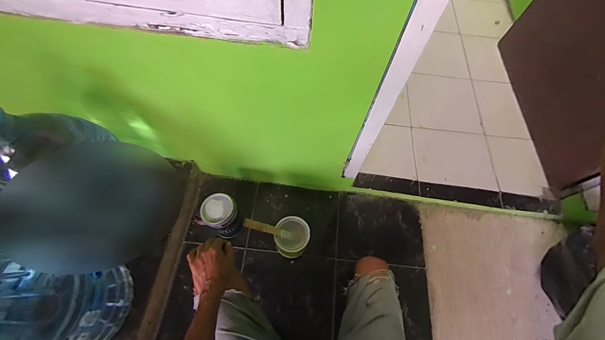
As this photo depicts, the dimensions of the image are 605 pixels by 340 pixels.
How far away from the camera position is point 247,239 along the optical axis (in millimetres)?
917

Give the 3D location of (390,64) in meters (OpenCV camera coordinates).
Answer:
(0.162, -0.195, 0.497)

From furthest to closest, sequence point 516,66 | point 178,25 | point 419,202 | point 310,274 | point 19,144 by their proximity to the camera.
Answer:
point 516,66 > point 419,202 > point 310,274 > point 19,144 > point 178,25

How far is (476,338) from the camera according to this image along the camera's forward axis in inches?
31.96

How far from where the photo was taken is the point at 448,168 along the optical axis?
1.03 metres

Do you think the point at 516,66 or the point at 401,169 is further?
the point at 516,66

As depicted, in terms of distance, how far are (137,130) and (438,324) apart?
1.09 m

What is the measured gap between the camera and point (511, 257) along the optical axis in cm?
93.1

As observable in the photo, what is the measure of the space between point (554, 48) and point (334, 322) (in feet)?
4.38

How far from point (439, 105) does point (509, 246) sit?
1.950ft

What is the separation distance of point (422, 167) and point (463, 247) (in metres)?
0.31

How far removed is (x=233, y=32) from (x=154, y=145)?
0.58 metres

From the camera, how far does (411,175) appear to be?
1.01 m

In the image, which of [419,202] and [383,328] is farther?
[419,202]

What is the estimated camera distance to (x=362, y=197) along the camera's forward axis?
100.0cm

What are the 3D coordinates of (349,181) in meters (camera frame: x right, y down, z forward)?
(0.174, 0.043, 0.990)

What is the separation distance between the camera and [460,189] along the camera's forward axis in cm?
99.3

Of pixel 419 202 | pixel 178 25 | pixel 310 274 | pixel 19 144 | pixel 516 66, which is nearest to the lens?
pixel 178 25

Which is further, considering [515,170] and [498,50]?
[498,50]

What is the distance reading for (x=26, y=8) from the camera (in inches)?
19.12

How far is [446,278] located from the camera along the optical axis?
88.2 centimetres

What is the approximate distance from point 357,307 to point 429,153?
66.4cm

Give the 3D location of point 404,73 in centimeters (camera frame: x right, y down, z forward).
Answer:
(19.0, -18.0, 50.5)
